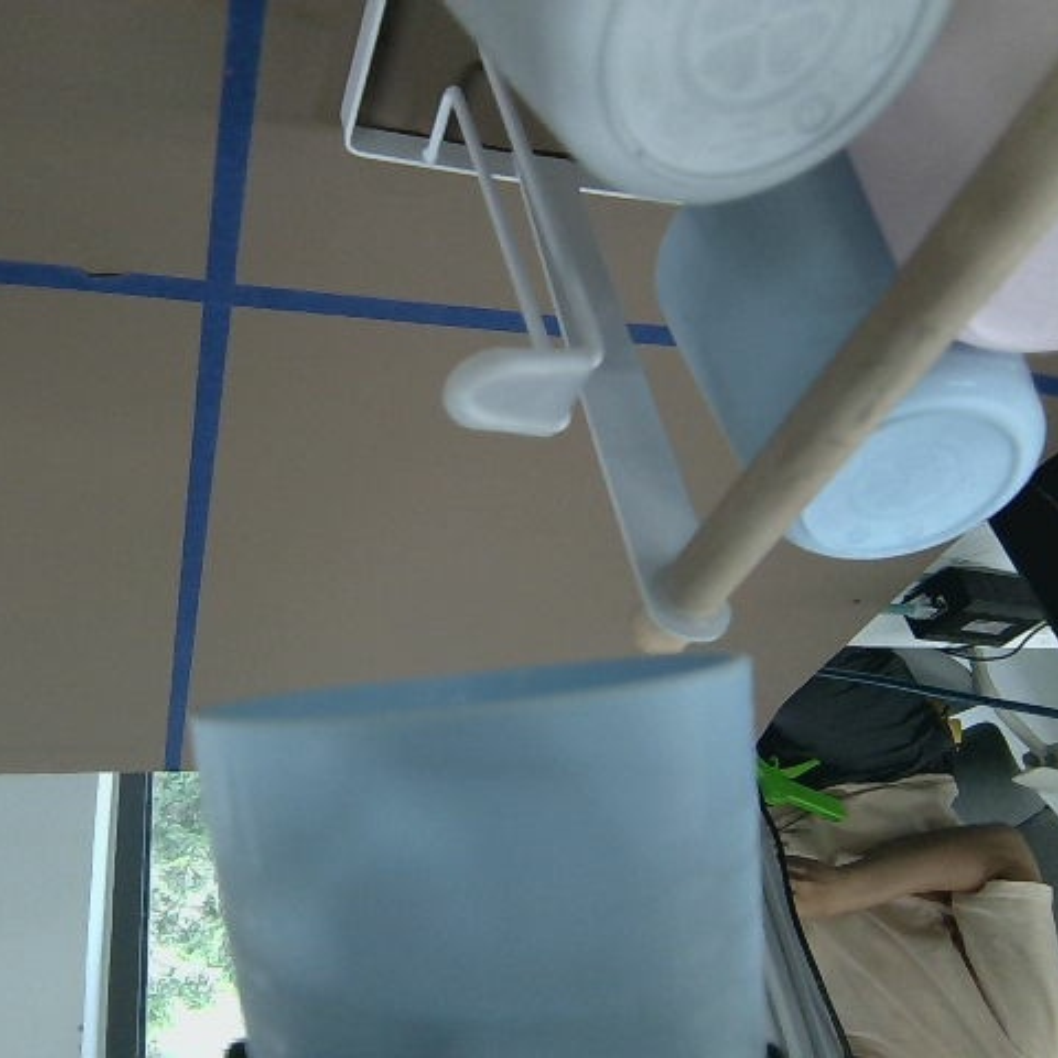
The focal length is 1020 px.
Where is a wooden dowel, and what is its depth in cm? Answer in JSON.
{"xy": [1056, 144], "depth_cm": 13.4}
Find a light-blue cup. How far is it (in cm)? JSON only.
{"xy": [768, 276], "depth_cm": 22.0}
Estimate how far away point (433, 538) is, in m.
0.486
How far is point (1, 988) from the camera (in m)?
1.490
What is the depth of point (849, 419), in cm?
17.0
